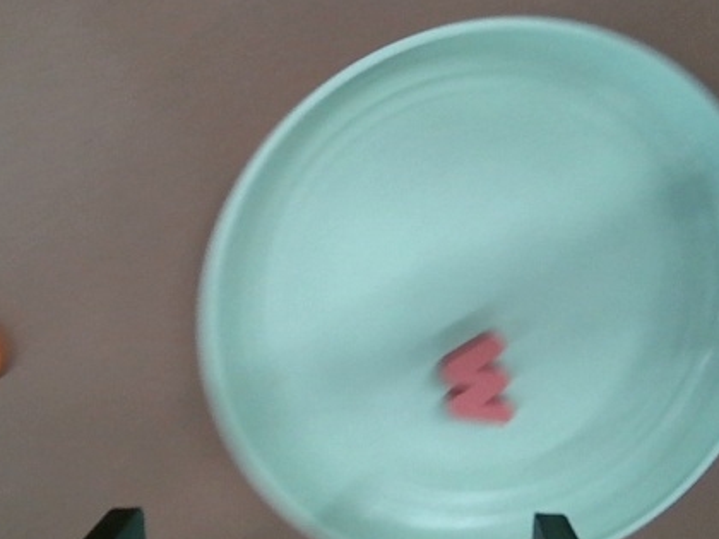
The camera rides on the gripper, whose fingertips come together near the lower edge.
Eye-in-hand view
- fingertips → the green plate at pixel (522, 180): 13.1 cm
